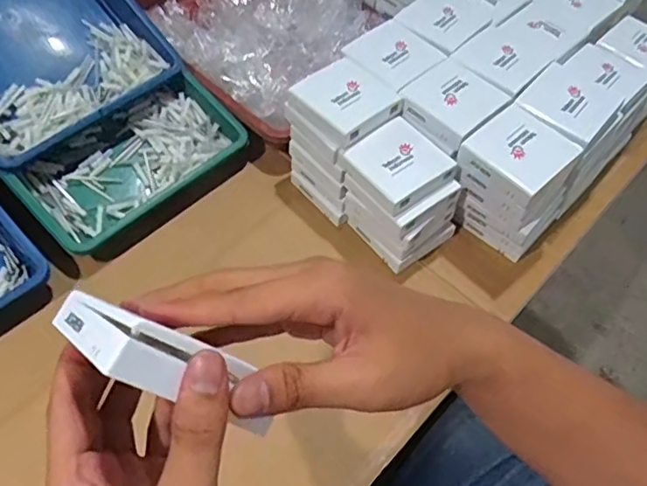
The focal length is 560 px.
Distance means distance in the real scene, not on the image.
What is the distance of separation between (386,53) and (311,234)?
0.695ft

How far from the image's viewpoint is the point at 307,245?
628 millimetres

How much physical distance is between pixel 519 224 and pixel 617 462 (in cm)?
28.4

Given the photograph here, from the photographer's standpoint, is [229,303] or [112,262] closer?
[229,303]

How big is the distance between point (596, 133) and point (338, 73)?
27.0cm

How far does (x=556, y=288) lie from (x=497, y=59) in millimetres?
971

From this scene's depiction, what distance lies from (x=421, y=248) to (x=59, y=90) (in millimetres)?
431

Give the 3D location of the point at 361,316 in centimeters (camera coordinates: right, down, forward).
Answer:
(1.8, 3.5, 26.8)

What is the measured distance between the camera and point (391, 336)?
10.67 inches

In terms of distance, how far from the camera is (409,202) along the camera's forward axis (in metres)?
0.541

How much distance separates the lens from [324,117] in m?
0.556

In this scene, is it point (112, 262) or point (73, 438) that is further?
point (112, 262)

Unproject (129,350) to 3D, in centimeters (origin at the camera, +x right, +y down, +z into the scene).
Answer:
(-7.5, 4.2, 21.9)

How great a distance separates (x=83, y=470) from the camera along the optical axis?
9.64 inches

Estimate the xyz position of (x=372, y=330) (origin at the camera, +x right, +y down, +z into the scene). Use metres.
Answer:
(0.023, 0.042, 0.269)

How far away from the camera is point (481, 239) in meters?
0.630

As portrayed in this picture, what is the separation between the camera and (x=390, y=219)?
0.552m

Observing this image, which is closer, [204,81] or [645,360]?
[204,81]

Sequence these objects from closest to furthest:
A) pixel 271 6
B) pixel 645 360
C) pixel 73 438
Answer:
pixel 73 438 → pixel 271 6 → pixel 645 360

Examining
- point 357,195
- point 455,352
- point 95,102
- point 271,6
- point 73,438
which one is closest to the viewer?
point 73,438

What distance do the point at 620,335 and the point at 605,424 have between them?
50.74 inches

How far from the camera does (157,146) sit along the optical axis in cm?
65.0

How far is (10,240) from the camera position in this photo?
1.862ft
